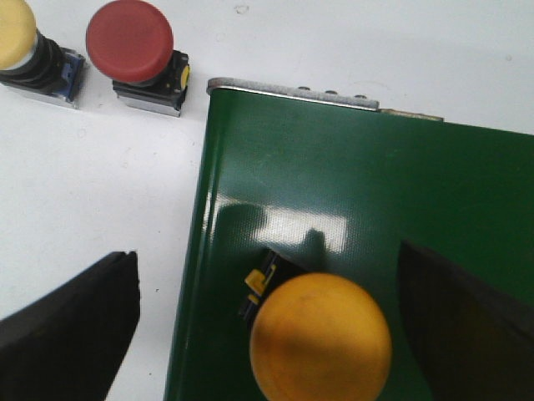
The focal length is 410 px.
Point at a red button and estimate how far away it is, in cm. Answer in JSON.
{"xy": [128, 39], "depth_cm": 18.3}
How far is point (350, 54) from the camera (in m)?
0.271
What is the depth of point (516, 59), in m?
0.279
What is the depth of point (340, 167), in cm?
19.0
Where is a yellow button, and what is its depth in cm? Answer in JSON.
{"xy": [17, 20], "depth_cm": 18.1}
